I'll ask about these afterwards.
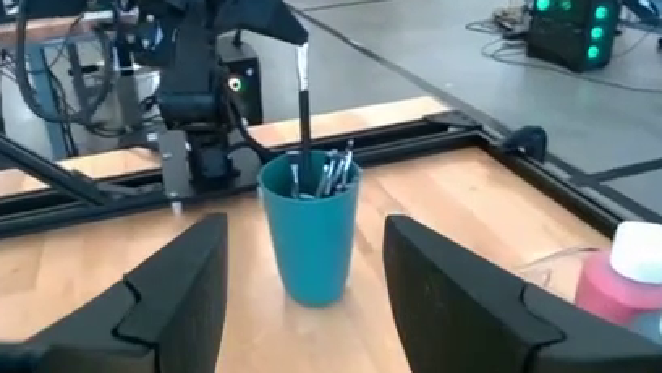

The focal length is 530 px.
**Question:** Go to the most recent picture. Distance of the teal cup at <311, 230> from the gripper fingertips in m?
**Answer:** 0.323

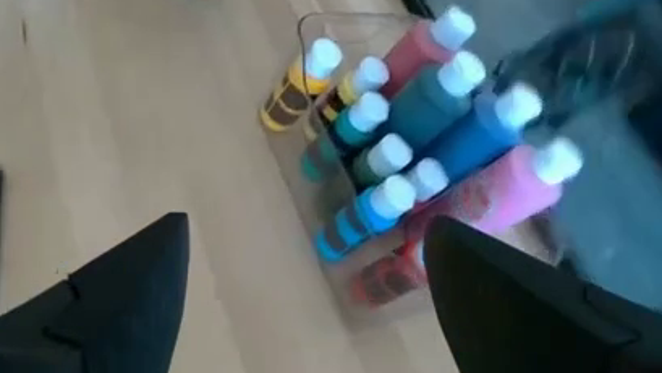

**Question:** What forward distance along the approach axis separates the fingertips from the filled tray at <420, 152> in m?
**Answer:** 0.313

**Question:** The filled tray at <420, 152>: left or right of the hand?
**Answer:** right

